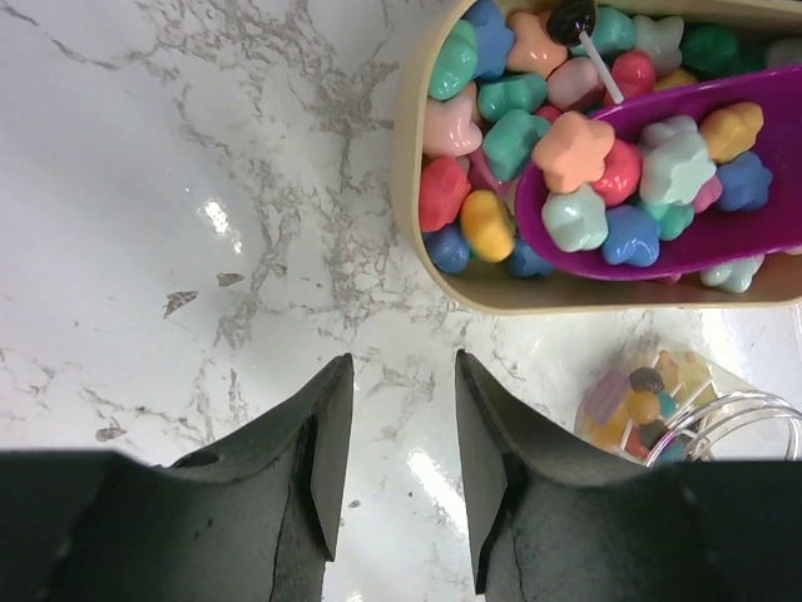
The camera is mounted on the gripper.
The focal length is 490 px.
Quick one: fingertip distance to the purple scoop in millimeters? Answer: 118mm
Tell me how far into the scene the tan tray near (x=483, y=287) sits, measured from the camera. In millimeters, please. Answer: 178mm
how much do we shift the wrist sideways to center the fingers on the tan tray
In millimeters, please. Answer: 29mm to the right
